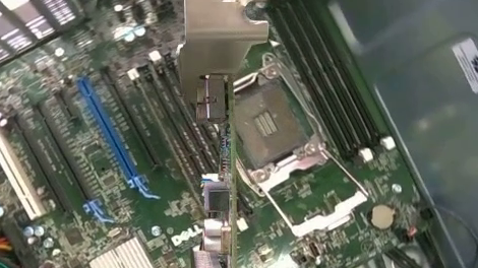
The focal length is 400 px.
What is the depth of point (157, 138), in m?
0.327
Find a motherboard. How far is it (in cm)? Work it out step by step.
Location: (91, 155)
Edge pixels: (7, 237), (357, 70)
Size in the image = √((357 - 7)² + (237 - 70)²) = 388 px
True size ≈ 31.2 cm
Distance from the camera = focal length × true size / size in the image = 400 × 31.2 / 388 = 32.2 cm
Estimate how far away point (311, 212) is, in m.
0.334
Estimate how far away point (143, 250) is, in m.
0.323
